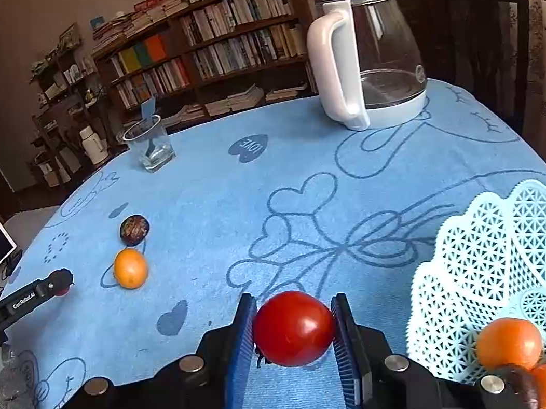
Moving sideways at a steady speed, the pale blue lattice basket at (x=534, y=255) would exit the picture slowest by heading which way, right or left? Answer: left
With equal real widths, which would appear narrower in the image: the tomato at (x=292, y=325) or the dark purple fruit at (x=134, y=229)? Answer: the dark purple fruit
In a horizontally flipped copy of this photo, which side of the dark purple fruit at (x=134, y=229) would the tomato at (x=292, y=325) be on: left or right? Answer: left
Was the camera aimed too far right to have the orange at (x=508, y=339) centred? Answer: no
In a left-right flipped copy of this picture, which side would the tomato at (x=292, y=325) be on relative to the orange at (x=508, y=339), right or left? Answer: right
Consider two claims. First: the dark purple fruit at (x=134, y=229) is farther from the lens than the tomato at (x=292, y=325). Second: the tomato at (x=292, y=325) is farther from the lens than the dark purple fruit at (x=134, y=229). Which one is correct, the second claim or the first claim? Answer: the first claim
